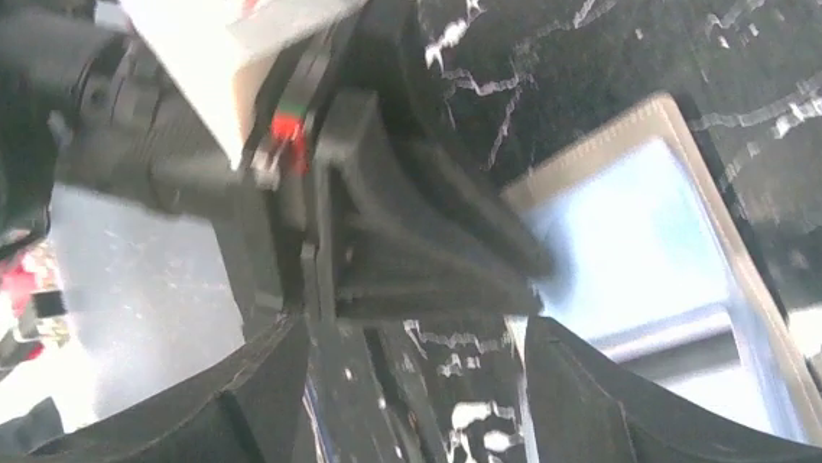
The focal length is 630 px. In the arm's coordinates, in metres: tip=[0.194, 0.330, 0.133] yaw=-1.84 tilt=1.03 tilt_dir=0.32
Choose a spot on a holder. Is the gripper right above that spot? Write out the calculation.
Holder: at (662, 256)
Going straight down, the gripper lands at: (610, 277)
Offset right in the image ~ 0.019 m
Offset up in the image ~ 0.008 m
Image right, in the arm's axes = (cos(yaw), sin(yaw)) = (cos(-1.84), sin(-1.84)) = (-0.266, -0.964)
Image up, in the arm's axes = (-sin(yaw), cos(yaw)) = (0.964, -0.266)
Move = offset right * image right + offset up * image up = 0.019 * (-0.266, -0.964) + 0.008 * (0.964, -0.266) = (0.003, -0.020) m
New position = tip + move = (0.194, 0.330) + (0.003, -0.020) = (0.197, 0.310) m
Length of the move = sqrt(0.003**2 + (-0.020)**2) = 0.02022 m
Lined up (within 0.02 m)? 0.02022 >= 0.02, so no
